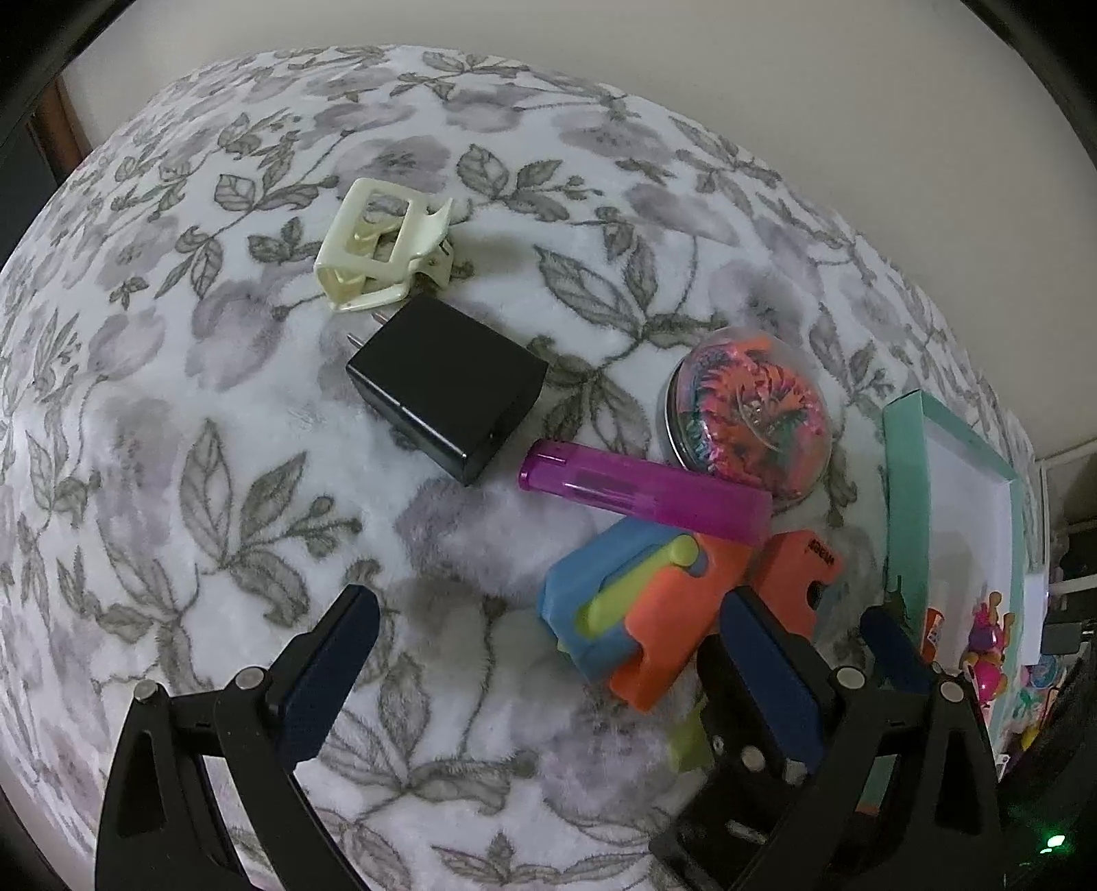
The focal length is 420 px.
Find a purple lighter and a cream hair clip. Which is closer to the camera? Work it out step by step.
Purple lighter: pixel (638, 490), depth ~ 12.6 cm
Cream hair clip: pixel (381, 247), depth ~ 15.4 cm
Depths: 12.6 < 15.4
Closer: purple lighter
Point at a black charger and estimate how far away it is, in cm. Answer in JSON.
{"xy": [446, 387], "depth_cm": 11.6}
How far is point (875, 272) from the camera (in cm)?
22.9
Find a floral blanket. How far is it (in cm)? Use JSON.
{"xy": [206, 425], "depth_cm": 12.3}
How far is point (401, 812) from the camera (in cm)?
10.6
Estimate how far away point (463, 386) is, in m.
0.12
